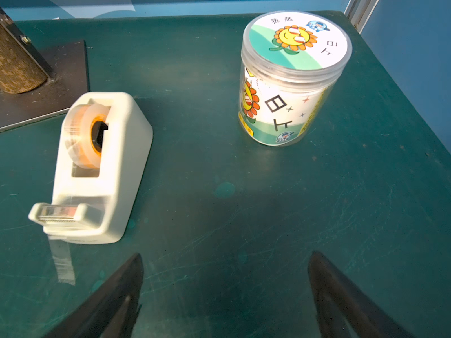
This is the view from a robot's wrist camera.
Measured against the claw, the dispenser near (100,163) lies left.
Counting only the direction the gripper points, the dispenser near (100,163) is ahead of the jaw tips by 8.1 centimeters.
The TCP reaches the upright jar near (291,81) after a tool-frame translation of 5.5 centimeters right, 7.5 centimeters up and 10.0 centimeters forward.
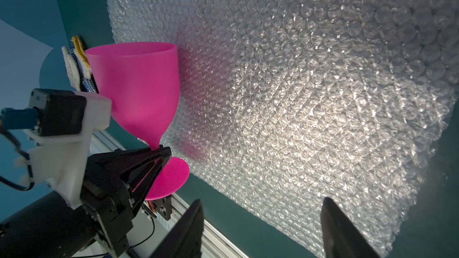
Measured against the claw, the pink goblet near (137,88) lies left.
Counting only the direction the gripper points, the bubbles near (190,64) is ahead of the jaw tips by 17.0 centimeters.
